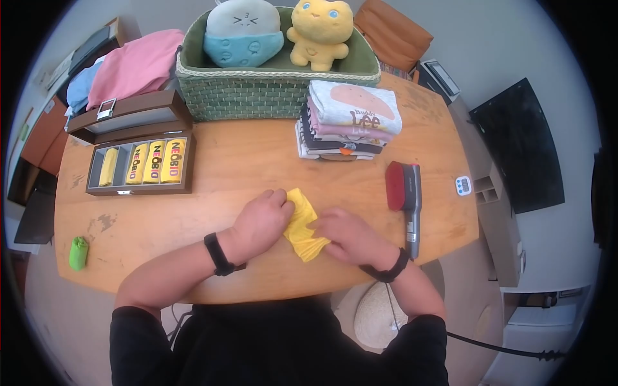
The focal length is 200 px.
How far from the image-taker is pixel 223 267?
0.272 metres

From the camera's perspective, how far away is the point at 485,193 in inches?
58.31

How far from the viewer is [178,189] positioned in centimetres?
31.3

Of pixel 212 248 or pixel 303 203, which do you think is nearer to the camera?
pixel 212 248

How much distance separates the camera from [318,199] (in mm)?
428

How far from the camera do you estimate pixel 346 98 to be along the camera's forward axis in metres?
0.304

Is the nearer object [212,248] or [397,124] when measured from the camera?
[212,248]

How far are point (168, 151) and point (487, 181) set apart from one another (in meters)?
2.472

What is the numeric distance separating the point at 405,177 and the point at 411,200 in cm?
6.1

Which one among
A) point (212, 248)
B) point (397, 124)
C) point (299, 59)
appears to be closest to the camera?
point (212, 248)

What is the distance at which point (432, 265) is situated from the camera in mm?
1460

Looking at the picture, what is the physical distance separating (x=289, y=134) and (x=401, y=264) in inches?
14.57

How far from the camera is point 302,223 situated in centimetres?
39.3

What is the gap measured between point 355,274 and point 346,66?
1.735 ft

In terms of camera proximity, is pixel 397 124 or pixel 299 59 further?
pixel 299 59

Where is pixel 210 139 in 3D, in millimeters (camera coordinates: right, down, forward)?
(-214, -132, 391)

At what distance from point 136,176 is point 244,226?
0.876 feet

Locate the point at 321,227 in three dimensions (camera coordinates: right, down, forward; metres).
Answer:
(0.026, 0.054, 0.359)

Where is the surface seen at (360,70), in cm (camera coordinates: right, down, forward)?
(13.1, -31.1, 39.5)

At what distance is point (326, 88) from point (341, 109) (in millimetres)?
56

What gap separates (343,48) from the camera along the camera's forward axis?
412mm

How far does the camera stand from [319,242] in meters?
0.353

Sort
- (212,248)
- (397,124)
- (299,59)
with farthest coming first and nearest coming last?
(299,59) > (397,124) > (212,248)
